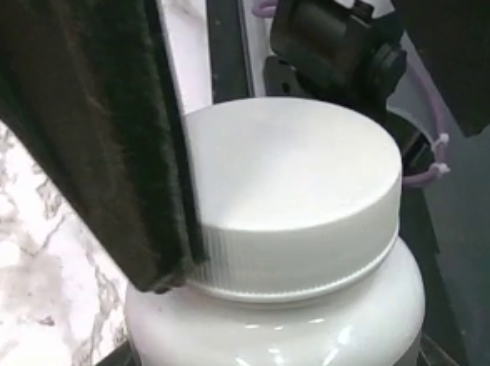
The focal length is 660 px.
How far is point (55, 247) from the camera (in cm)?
42.0
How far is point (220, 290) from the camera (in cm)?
8.7
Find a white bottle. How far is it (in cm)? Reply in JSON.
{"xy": [277, 363], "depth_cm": 9.0}
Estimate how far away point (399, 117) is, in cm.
57.4
